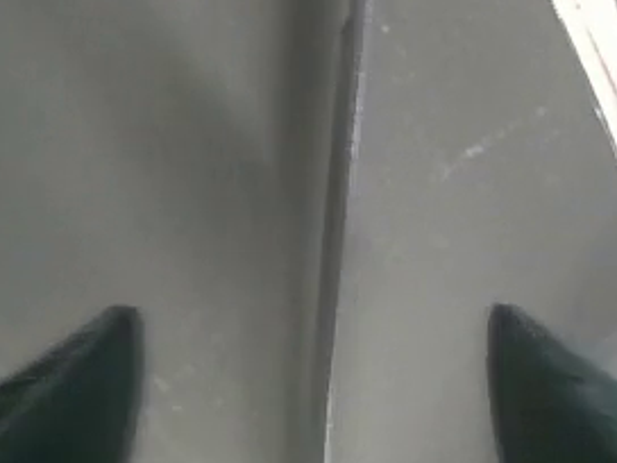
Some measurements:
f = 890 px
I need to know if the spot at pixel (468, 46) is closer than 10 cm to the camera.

no

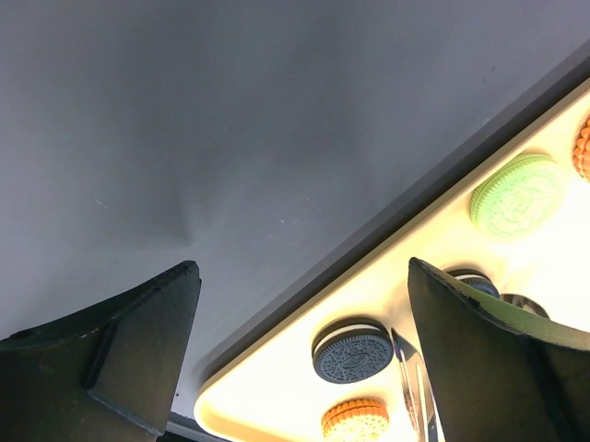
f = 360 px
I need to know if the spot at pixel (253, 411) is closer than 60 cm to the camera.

yes

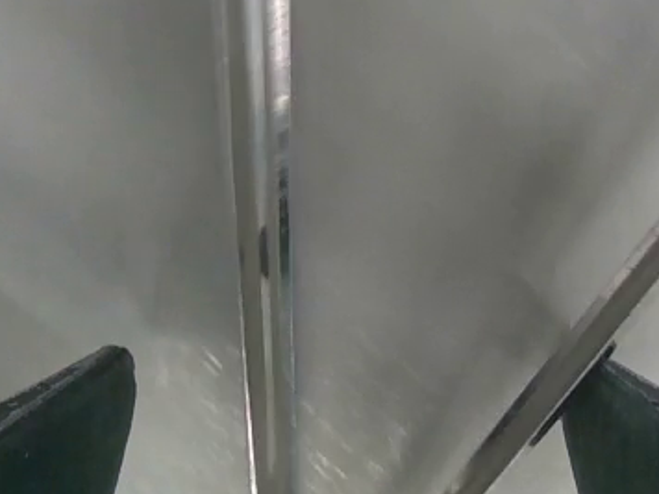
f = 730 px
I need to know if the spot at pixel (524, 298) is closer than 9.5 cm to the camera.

no

